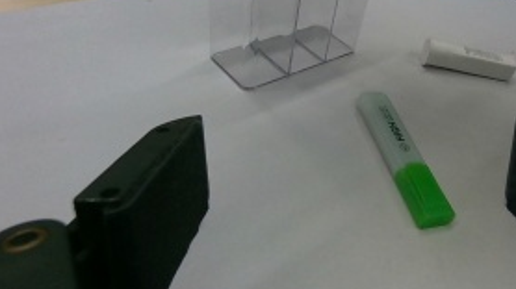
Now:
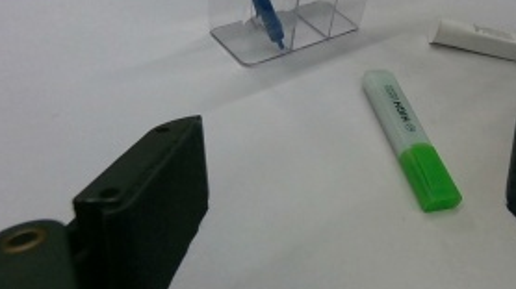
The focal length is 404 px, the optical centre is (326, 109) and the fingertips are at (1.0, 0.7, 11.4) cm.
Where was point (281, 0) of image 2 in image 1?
[279, 26]
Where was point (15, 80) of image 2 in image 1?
[22, 105]
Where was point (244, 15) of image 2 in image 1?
[243, 40]
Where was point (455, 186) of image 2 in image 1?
[448, 203]
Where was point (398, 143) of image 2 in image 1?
[393, 162]
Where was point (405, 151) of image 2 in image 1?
[400, 170]
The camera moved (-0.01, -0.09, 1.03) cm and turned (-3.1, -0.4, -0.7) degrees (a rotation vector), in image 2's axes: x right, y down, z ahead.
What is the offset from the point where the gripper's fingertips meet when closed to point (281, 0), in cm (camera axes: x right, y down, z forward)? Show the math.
In image 1: (279, 26)
Lens distortion: small
With the camera's turn undone = (279, 26) rotated by (3.1, 0.4, 0.7) degrees = (282, 2)
Shift in y = 2 - 0 = 2 px, too small to triangulate
Depth ≈ 28.6 cm
Right of the camera = (x - centre x) · depth / focal length = (281 - 326) · 28.6 / 404 = -3.2 cm
Down from the camera = (y - centre y) · depth / focal length = (0 - 109) · 28.6 / 404 = -7.7 cm
Offset = (right, down, depth) - fingertips = (-3.2, -7.7, 28.6) - (1.0, 0.7, 11.4) = (-4.2, -8.4, 17.2) cm
Would closing now pinch that exact spot? no
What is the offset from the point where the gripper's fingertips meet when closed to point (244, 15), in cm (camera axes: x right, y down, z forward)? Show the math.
In image 1: (243, 40)
Lens distortion: small
With the camera's turn undone = (243, 40) rotated by (3.1, 0.4, 0.7) degrees = (246, 16)
Shift in x = 246 - 244 = 2 px, too small to triangulate
Depth ≈ 28.4 cm
Right of the camera = (x - centre x) · depth / focal length = (244 - 326) · 28.4 / 404 = -5.8 cm
Down from the camera = (y - centre y) · depth / focal length = (15 - 109) · 28.4 / 404 = -6.6 cm
Offset = (right, down, depth) - fingertips = (-5.8, -6.6, 28.4) - (1.0, 0.7, 11.4) = (-6.8, -7.3, 17.0) cm
Would closing now pinch that exact spot? no
